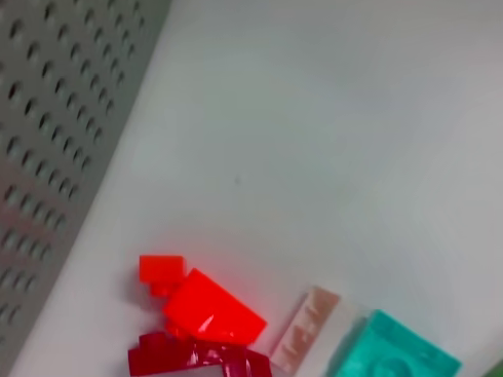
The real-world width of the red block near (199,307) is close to 0.019 metres.
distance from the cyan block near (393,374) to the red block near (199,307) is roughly 0.068 metres
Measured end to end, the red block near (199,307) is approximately 0.030 metres.
